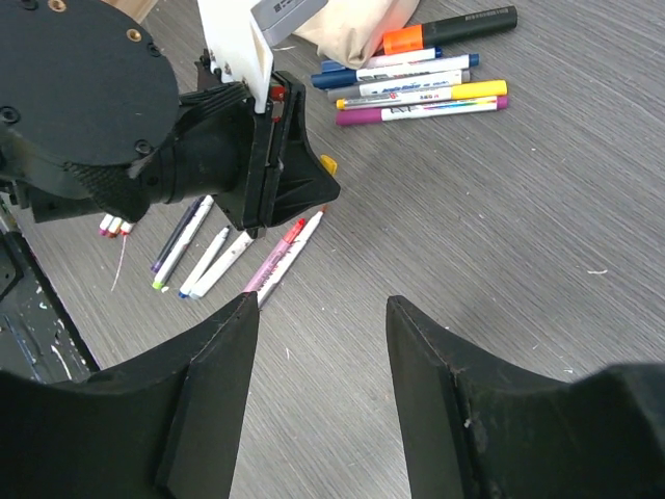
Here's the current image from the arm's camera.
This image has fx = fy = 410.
The along-axis distance from the fingertips to the magenta cap near (356, 116) works out to 9.4 inches.
With respect to the fingers, the white pen near (220, 238) is located on the left.
Along the camera's viewing axis, the yellow-capped pen near (495, 87) is 12.5 inches out.
Ignoring sideways offset, the pink pen near (285, 243) is ahead of the fingertips along the gripper's axis by 6.3 inches.
For the fingers to line up with the magenta cap near (356, 116), the hand should shift 1.1 inches right.
The straight-line distance between the gripper tips and the orange cap near (402, 41) is 11.1 inches.
Measured left/right from the fingertips, the pink pen near (285, 243) sits 1.4 inches left.
In the photo, the yellow-capped pen near (495, 87) is found to the right of the gripper.
